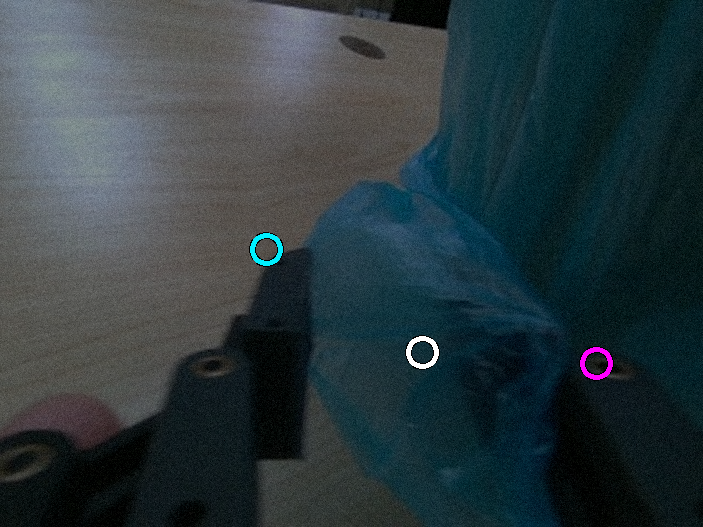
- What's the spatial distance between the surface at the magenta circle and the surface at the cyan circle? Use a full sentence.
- The distance of the surface at the magenta circle from the surface at the cyan circle is about 16.2 centimeters.
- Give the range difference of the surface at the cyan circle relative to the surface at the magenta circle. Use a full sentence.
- From the viewpoint, the surface at the cyan circle is farther than the surface at the magenta circle by approximately 14.2 centimeters.
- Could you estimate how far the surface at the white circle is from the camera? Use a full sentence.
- Relative to the camera, the surface at the white circle sits at a depth of 8.2 centimeters.
